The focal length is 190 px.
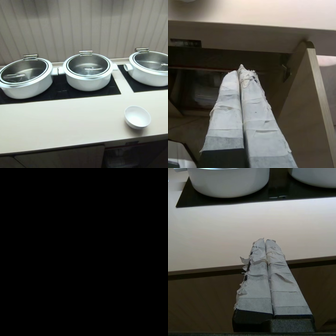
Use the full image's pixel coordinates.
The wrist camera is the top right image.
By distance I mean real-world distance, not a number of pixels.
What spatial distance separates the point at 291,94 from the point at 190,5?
0.983ft

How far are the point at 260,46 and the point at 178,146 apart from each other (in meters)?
0.682

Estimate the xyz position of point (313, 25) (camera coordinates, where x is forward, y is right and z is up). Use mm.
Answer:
(352, 108, 105)

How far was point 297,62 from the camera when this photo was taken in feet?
1.386

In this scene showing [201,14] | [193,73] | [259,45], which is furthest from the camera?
[193,73]

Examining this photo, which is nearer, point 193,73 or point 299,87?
point 299,87

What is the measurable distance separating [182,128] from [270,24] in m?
1.003

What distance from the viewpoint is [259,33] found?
1.197 ft

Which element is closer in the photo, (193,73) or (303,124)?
(303,124)

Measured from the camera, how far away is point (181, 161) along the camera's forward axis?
82.5 centimetres

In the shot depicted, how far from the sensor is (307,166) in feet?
1.312

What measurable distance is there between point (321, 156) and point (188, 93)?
2.712ft

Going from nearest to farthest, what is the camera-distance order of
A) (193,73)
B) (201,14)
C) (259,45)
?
1. (201,14)
2. (259,45)
3. (193,73)

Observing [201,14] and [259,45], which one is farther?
[259,45]

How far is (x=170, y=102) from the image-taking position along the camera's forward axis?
0.802 metres

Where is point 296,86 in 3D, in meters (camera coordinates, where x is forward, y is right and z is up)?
(0.442, 0.097, -0.005)

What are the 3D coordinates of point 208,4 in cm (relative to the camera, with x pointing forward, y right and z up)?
(33.5, -7.9, 14.5)

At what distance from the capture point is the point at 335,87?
794 millimetres

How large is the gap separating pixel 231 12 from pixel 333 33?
18.9cm

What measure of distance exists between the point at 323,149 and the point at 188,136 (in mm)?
960

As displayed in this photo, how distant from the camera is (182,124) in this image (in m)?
1.149

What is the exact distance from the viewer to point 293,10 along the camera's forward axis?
0.358 m

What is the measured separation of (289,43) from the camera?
39.7 centimetres
